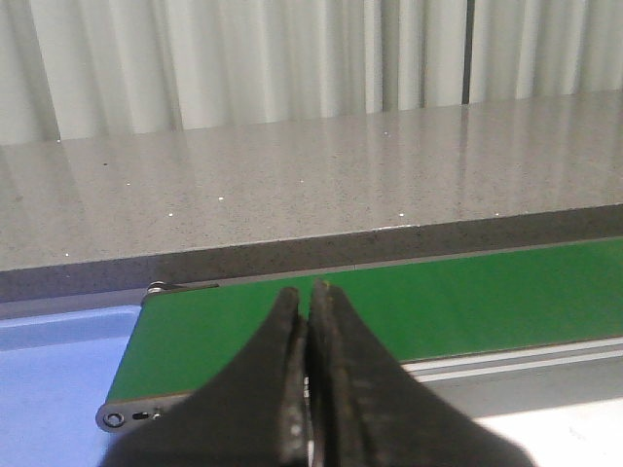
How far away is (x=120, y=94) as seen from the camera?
1109 mm

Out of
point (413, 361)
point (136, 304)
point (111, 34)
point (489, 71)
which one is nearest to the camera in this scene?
point (413, 361)

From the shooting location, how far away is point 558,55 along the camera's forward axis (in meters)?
1.192

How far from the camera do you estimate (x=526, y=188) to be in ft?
2.094

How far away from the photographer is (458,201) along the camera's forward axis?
61.3 cm

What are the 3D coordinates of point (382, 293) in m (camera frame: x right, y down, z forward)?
(0.069, 0.081, 0.474)

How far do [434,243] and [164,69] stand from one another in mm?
825

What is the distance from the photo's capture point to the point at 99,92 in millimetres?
1108

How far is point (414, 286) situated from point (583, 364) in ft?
0.510

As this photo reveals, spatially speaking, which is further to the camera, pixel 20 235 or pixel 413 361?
pixel 20 235

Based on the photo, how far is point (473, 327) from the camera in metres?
0.415

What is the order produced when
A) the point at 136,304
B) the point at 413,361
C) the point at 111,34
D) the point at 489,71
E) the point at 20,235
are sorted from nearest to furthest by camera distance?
the point at 413,361 → the point at 136,304 → the point at 20,235 → the point at 111,34 → the point at 489,71

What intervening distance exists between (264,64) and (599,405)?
3.045 feet

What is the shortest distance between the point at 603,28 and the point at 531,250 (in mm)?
953

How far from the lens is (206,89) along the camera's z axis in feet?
3.653

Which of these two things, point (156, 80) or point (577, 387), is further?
point (156, 80)

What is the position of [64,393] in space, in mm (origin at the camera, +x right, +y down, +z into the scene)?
(-245, 179, 475)

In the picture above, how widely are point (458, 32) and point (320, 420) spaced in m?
1.183

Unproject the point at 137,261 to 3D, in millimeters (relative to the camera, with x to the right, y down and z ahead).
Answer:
(-197, 56, 540)

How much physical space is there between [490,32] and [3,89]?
111.9 centimetres

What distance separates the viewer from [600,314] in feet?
1.370

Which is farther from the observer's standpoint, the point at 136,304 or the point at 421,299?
the point at 136,304

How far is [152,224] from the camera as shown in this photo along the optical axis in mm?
618
